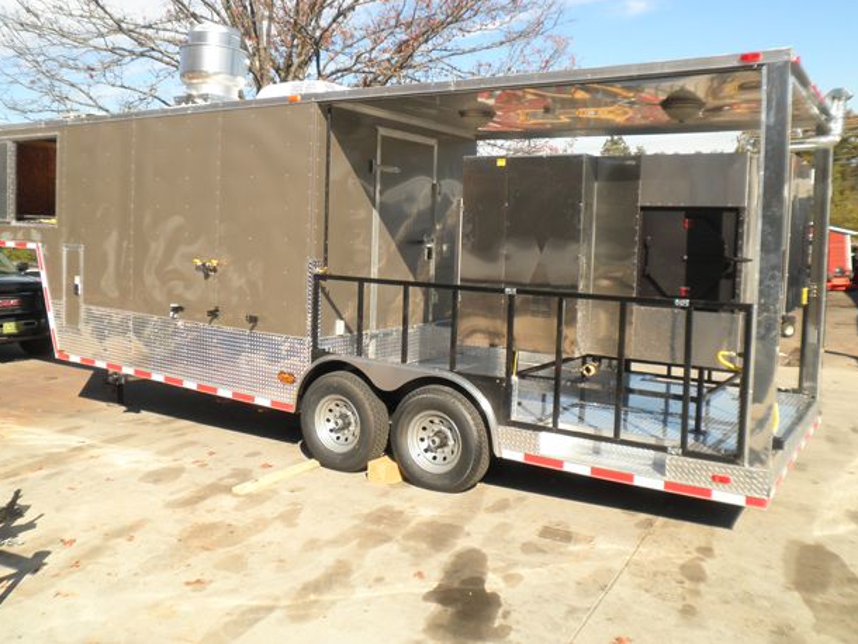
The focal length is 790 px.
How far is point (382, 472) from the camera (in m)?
6.199
